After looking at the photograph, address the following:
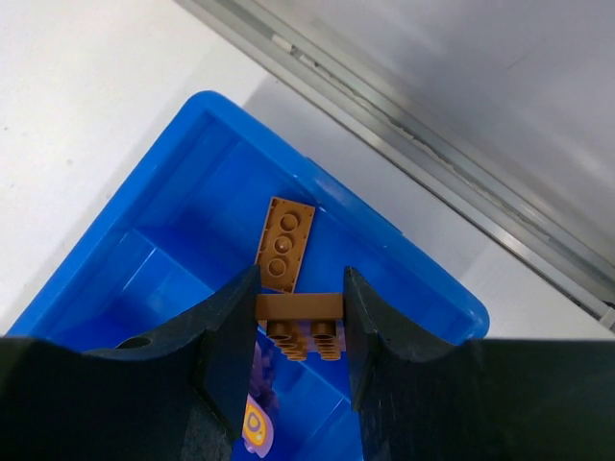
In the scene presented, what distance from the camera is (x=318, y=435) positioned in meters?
0.270

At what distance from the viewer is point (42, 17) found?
28.1 cm

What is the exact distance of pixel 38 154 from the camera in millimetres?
282

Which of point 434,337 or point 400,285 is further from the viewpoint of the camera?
point 400,285

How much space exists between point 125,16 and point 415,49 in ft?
0.708

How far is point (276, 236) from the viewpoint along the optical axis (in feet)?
0.880

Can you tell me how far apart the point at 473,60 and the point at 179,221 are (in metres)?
0.218

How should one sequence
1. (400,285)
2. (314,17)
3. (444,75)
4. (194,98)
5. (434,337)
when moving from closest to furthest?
(434,337), (194,98), (444,75), (400,285), (314,17)

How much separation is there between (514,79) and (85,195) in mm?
300

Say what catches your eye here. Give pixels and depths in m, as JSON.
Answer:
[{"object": "tray", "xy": [193, 126], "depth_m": 0.199}, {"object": "brown plate", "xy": [285, 241], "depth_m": 0.268}, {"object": "brown brick", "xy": [300, 307], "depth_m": 0.133}]

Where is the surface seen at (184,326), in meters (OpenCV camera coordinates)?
(-0.031, 0.023, 0.087)

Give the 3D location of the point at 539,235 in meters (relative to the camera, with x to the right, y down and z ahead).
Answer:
(0.173, 0.006, 0.290)

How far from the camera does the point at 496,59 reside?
0.665 ft

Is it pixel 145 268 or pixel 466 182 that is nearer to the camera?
pixel 145 268

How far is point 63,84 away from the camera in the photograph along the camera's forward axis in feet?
0.924

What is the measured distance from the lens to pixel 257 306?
0.133 metres

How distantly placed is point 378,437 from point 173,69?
29.0cm

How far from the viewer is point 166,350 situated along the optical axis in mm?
69
